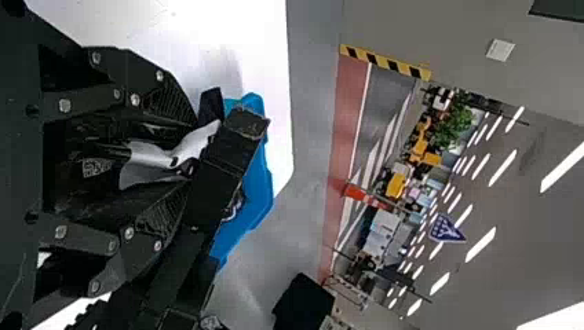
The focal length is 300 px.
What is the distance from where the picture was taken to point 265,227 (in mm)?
3015

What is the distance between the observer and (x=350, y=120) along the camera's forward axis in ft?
12.683

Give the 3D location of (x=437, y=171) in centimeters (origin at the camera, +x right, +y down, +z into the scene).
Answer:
(490.2, 24.9, 1004.8)

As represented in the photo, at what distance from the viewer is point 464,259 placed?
602.6cm

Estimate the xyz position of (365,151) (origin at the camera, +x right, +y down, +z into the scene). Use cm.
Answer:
(130.6, -21.3, 531.8)

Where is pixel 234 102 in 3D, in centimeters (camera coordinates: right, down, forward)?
(-8.5, -9.2, 44.3)

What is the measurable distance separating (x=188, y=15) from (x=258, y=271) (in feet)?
10.918

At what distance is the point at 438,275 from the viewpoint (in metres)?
6.877

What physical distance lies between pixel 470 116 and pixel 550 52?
27.768ft

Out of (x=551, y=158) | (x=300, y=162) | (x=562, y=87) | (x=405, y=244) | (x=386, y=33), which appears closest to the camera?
(x=562, y=87)

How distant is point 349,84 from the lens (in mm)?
3272

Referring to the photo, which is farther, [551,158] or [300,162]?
[551,158]

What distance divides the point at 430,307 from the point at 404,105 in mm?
4485

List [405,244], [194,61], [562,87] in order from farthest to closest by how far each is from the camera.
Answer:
1. [405,244]
2. [562,87]
3. [194,61]

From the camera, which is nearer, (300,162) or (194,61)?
(194,61)

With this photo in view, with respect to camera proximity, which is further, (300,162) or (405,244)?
(405,244)

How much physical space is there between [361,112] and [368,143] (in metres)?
1.266

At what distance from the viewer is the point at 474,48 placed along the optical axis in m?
2.029

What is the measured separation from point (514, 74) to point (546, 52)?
0.657ft

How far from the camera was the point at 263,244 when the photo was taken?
315.4 cm

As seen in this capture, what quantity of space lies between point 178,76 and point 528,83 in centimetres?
237.8

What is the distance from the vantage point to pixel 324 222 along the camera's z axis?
4.966 metres

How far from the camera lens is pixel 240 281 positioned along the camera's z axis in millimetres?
3055
